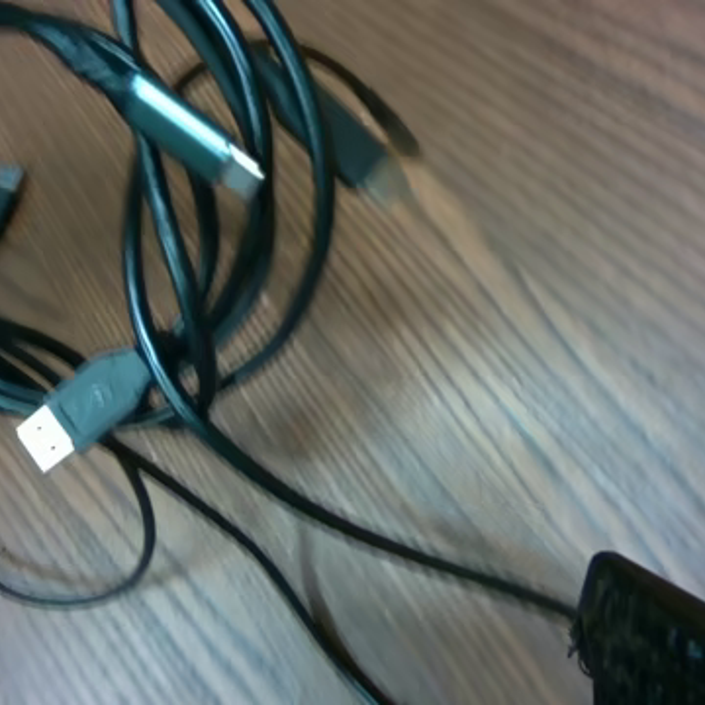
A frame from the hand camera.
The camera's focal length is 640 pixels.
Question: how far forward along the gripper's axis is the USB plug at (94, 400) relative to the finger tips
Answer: The USB plug at (94, 400): 0.060 m.

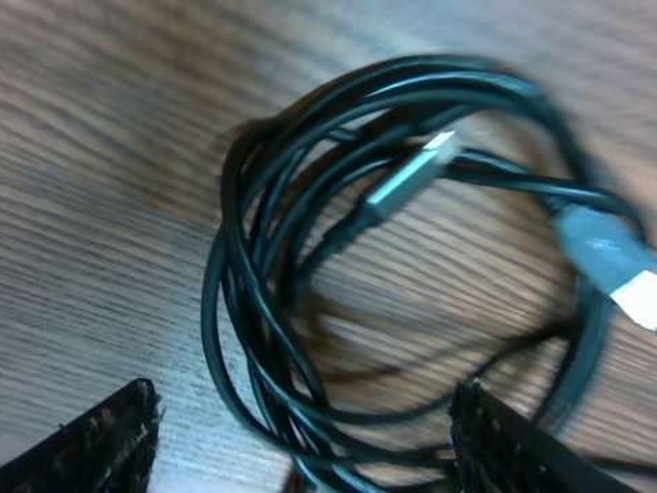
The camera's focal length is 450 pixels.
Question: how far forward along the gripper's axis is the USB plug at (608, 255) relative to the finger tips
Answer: The USB plug at (608, 255): 0.044 m.

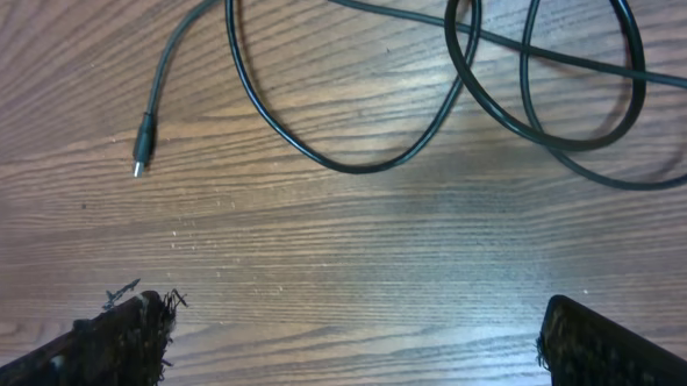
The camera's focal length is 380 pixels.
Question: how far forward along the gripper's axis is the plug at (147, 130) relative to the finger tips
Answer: The plug at (147, 130): 0.189 m.

